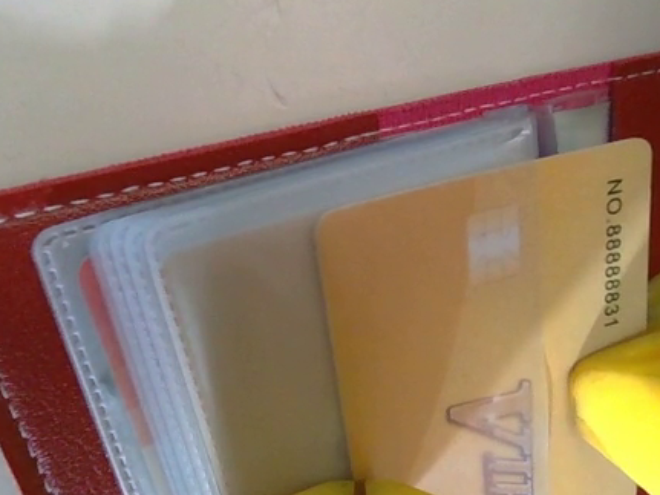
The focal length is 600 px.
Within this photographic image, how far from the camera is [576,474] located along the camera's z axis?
107 mm

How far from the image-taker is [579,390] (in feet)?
0.33

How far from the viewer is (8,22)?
0.07 m

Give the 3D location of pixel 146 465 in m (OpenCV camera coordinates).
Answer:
(-0.026, 0.031, 0.084)

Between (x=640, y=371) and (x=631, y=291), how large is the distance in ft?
0.05

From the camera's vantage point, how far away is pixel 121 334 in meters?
0.08

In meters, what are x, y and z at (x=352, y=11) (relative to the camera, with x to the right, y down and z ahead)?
(0.003, -0.031, 0.082)

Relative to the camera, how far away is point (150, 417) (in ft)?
0.27

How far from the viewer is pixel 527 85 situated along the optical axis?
0.307 feet

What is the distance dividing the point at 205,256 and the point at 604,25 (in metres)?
0.07

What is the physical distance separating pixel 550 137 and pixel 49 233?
0.07 m

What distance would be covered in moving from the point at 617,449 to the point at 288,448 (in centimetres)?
5.4

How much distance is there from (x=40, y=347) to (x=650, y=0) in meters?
0.11

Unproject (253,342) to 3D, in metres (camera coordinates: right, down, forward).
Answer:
(-0.010, 0.013, 0.080)

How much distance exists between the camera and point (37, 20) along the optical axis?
0.07m

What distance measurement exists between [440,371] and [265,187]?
38 mm

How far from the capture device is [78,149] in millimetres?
74

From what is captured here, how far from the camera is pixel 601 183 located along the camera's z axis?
0.298 ft
